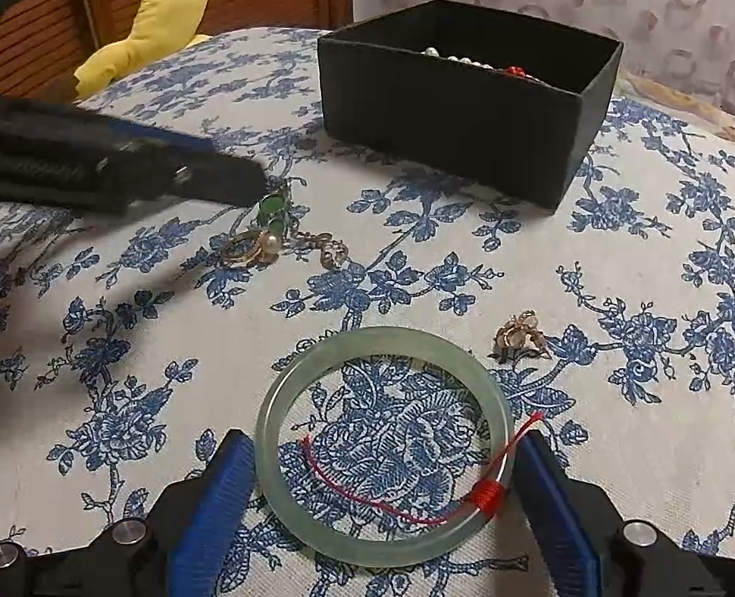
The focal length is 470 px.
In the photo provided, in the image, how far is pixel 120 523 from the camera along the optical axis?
0.073 m

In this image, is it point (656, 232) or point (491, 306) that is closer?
point (491, 306)

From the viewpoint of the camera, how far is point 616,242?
0.179 m

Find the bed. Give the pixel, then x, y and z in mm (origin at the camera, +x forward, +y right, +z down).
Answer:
(728,282), at (161, 159, -10)

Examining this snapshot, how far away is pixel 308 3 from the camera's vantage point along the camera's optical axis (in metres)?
1.123

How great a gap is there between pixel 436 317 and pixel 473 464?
0.174 feet

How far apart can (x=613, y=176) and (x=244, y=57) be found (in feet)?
1.028

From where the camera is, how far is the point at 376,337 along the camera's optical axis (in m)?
0.147

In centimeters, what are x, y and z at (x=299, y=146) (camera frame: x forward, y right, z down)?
(23.6, -3.6, -8.0)

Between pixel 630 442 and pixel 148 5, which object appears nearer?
pixel 630 442

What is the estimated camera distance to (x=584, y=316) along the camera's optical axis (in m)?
0.153

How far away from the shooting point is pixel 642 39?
4.825ft

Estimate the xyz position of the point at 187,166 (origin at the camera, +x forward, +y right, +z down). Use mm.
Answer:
(137, -57, -42)

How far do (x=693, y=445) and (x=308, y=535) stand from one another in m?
0.119

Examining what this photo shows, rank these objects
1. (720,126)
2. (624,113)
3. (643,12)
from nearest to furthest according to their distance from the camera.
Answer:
(624,113) → (720,126) → (643,12)

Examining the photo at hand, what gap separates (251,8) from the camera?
0.973 m

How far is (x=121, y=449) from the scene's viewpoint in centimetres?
12.5

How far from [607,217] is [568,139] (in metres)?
0.048
